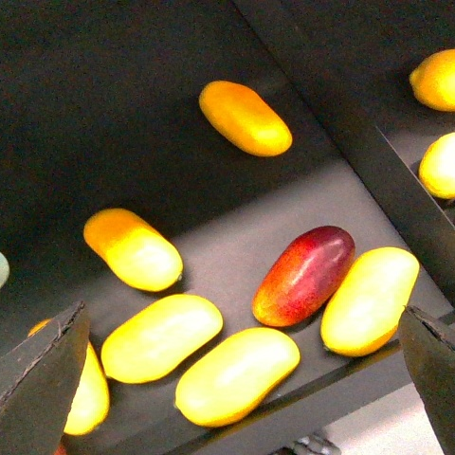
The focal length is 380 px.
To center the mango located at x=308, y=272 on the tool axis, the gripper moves 0.080 m to the right and 0.137 m down.
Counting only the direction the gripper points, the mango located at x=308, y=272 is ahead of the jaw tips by 0.207 m.
